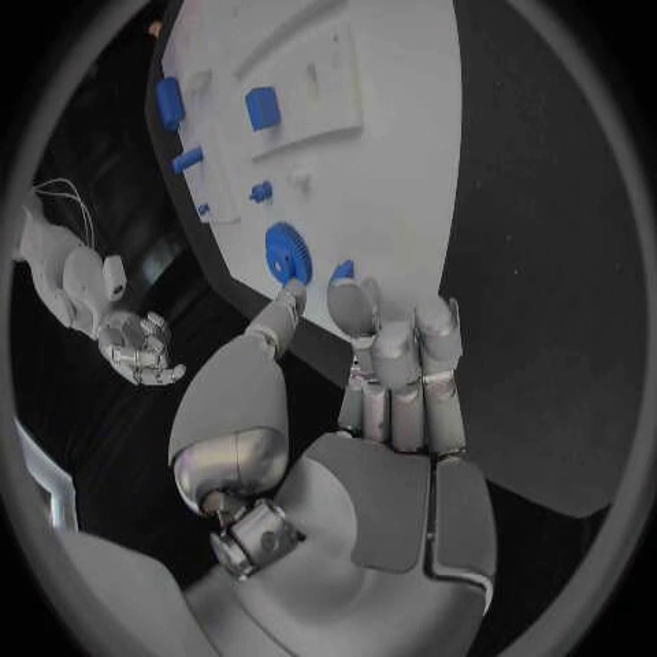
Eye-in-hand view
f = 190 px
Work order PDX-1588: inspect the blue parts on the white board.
(1) the blue gear near x=289, y=253 further than 0.08 metres from cam
Solution: Yes.
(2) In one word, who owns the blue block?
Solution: Unknown
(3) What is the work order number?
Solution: PDX-1588
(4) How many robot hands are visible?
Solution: Two robot hands are visible.
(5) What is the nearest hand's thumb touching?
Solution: Its thumb appears to be touching a round blue toothed part.
(6) Identify whichever of point x=225, y=173 and point x=379, y=174 lies farther from the camera. Reply in plain English.
Solution: I'd go with point x=225, y=173.
